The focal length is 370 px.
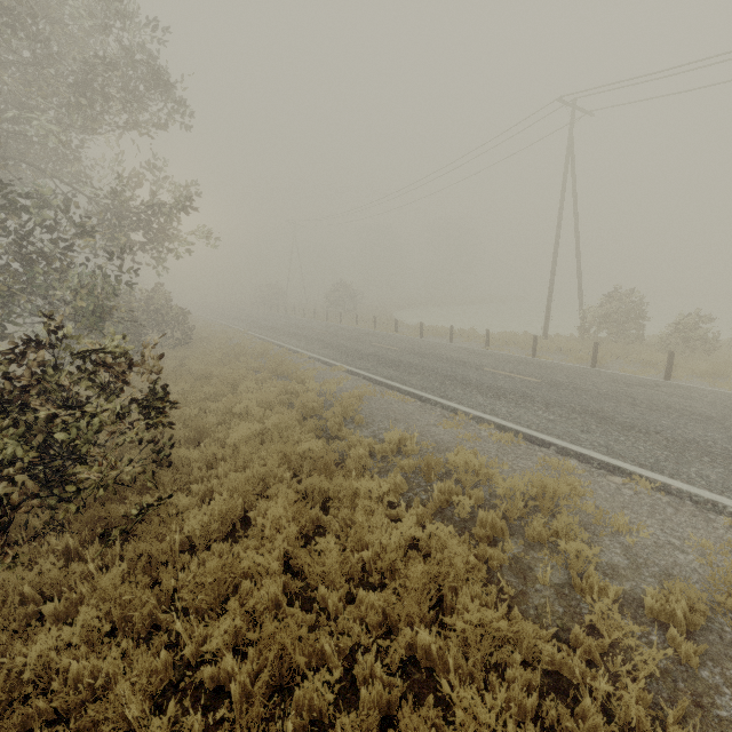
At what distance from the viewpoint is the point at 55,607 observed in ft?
13.7

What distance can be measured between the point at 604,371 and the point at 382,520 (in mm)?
11967

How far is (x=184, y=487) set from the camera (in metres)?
6.63

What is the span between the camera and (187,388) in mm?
12070

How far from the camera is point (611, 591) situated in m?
3.75

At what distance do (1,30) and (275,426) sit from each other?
11.3 m

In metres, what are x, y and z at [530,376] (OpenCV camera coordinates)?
(5.56, 0.37, 12.40)

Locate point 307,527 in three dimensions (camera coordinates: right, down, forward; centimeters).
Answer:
(-91, 249, 562)

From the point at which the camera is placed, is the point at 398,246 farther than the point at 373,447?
Yes

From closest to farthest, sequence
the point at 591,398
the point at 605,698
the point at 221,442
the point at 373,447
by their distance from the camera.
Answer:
1. the point at 605,698
2. the point at 373,447
3. the point at 221,442
4. the point at 591,398

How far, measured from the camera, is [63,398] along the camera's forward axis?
18.1ft

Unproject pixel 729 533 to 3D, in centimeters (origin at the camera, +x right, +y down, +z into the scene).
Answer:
(512, 236, 516)

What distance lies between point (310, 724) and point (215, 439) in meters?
6.37

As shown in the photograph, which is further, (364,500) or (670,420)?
(670,420)

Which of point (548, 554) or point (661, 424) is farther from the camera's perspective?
point (661, 424)

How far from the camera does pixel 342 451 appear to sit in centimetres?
812

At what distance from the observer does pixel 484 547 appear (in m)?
4.65

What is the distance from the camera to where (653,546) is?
4957 mm

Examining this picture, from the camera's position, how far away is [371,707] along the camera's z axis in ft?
10.6

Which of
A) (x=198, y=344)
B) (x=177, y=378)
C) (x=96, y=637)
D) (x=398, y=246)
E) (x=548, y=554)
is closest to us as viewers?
(x=96, y=637)

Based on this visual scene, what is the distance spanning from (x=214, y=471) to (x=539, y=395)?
8701 millimetres
